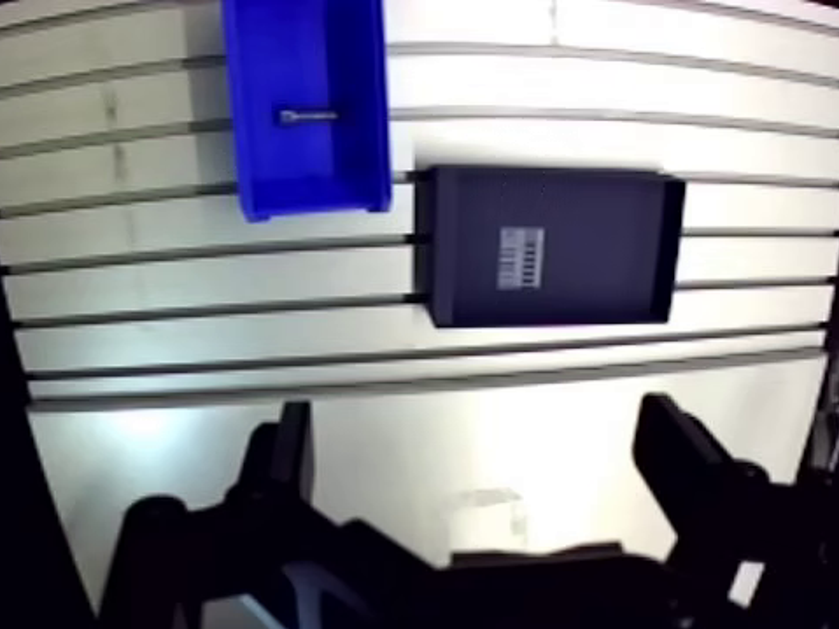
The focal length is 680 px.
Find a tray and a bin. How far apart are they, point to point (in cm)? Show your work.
Tray: pixel (612, 246), depth ~ 53.2 cm
Bin: pixel (310, 183), depth ~ 49.6 cm
Gap in the image plane ~ 25.1 cm
Depth gap = 53.2 - 49.6 = 3.6 cm
Straight-line distance = sqrt(gap in the image plane**2 + depth gap**2) = sqrt(25.1**2 + 3.6**2) = 25.4 cm
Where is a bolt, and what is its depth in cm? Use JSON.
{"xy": [309, 116], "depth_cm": 47.5}
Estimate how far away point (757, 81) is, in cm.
48.4
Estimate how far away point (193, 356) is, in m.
0.556
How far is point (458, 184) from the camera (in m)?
0.506
